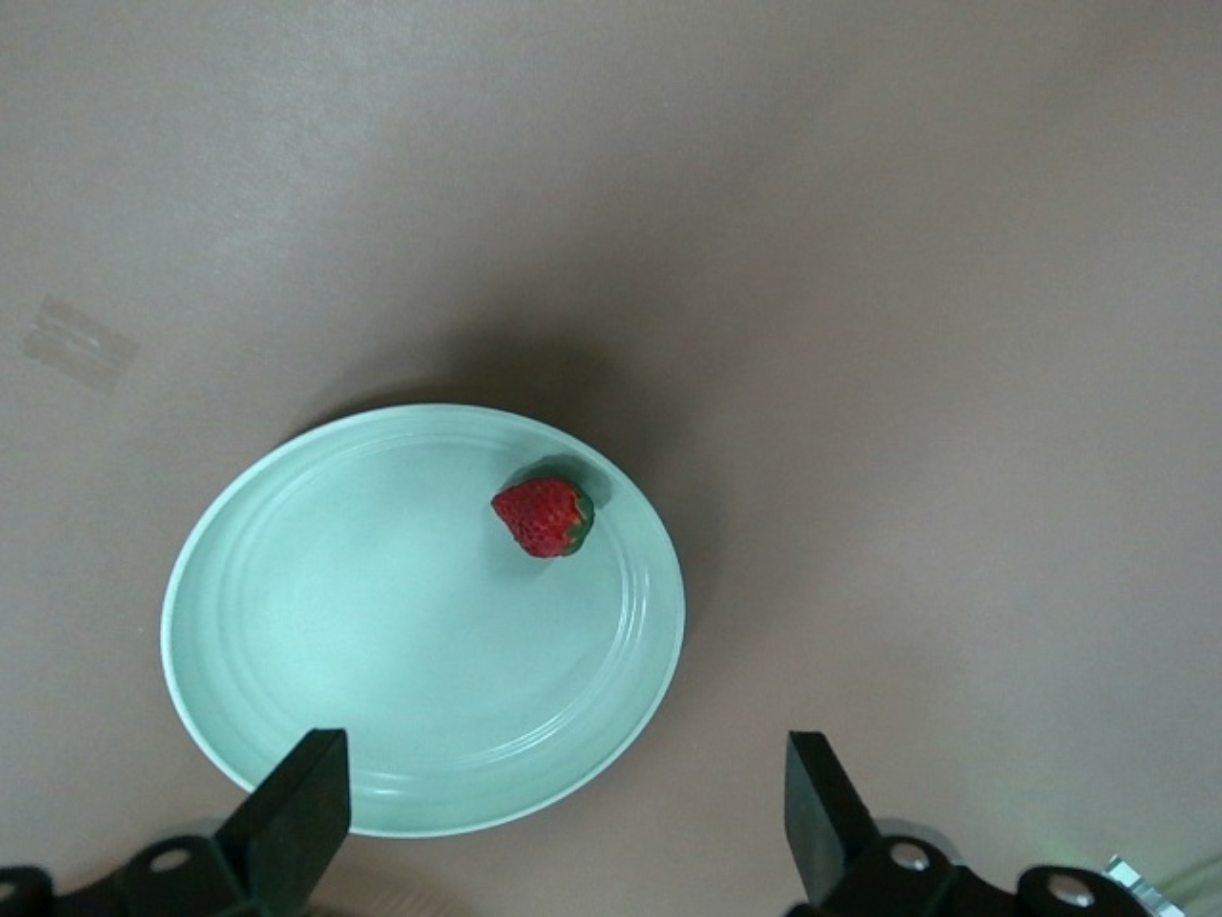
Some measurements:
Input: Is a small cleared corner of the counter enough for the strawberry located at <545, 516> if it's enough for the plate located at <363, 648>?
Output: yes
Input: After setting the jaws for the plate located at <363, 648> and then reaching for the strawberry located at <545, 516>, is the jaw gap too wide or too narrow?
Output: too wide
